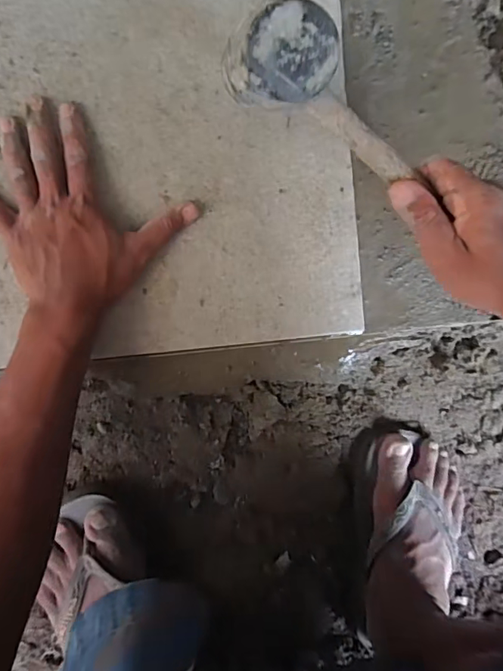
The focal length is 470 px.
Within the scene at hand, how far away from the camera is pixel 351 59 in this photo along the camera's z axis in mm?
430

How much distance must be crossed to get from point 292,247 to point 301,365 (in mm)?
118

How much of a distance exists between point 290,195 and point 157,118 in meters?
0.142

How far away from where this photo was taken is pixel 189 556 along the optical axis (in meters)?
0.526

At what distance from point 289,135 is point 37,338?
0.936 ft

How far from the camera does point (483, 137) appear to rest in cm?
46.6

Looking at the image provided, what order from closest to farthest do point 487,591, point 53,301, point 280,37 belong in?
point 280,37 → point 53,301 → point 487,591

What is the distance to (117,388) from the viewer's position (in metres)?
0.453

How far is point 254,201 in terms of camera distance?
430mm

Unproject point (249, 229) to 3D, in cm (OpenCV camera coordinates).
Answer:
(-0.3, -10.1, 43.1)

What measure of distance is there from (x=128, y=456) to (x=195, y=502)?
8.8cm

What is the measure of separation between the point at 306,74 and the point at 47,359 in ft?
0.858

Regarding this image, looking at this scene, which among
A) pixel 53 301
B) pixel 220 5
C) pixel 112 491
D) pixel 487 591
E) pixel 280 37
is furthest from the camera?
pixel 487 591

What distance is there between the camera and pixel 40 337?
345 millimetres

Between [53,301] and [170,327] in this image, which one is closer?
[53,301]

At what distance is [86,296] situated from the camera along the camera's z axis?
36.3 cm

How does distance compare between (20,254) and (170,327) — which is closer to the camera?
(20,254)

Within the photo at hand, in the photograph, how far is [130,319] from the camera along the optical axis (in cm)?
42.0

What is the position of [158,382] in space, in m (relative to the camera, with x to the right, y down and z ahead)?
(-0.091, 0.043, 0.456)

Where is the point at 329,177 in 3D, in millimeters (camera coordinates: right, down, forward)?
(74, -152, 442)

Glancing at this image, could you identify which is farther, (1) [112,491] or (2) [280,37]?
(1) [112,491]

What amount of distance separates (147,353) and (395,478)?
290 mm

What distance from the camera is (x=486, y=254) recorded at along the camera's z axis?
32.2cm
